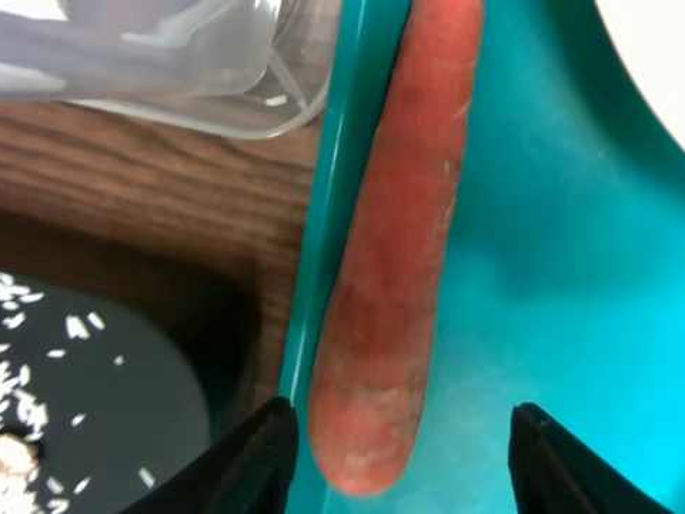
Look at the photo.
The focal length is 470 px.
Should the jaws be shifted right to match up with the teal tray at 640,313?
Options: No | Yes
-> Yes
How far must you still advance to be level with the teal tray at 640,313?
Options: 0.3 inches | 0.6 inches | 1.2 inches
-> 1.2 inches
